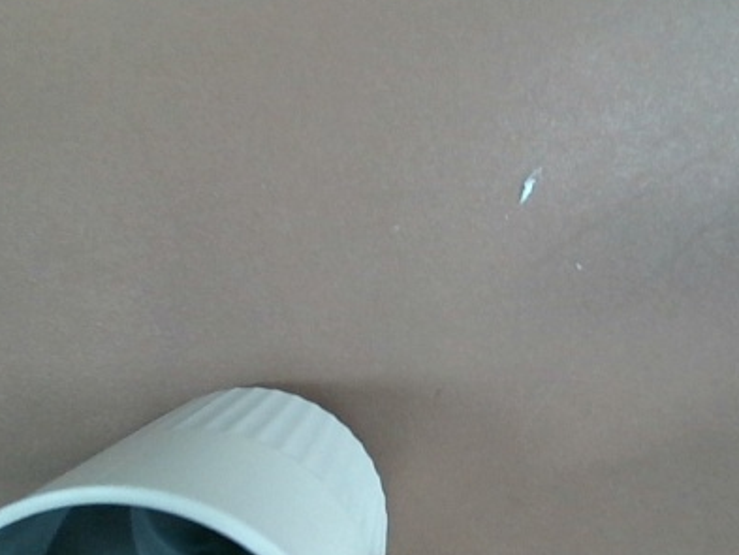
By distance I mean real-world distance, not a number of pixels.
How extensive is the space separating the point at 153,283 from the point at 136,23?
0.071 metres

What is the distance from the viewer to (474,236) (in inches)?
8.01

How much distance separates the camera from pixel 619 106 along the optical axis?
0.202m

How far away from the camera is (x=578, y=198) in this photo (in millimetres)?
202

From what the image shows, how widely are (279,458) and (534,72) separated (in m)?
0.126

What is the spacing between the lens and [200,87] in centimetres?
20.7

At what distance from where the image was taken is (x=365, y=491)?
0.176 metres

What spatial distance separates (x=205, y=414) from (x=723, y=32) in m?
0.172

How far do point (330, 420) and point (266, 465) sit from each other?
0.184 feet

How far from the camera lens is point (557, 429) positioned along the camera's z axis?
0.202 metres

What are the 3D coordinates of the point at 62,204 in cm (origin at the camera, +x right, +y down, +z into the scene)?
(-8.5, -2.0, 20.9)

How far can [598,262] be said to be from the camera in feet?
0.661

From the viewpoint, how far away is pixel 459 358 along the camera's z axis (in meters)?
0.203

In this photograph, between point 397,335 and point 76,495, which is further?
point 397,335

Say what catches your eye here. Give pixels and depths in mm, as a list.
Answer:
- cup [213,505]: 120 mm

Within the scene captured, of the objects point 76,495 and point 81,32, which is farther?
point 81,32

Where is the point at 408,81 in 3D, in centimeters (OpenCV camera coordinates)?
(1.1, -5.3, 20.5)
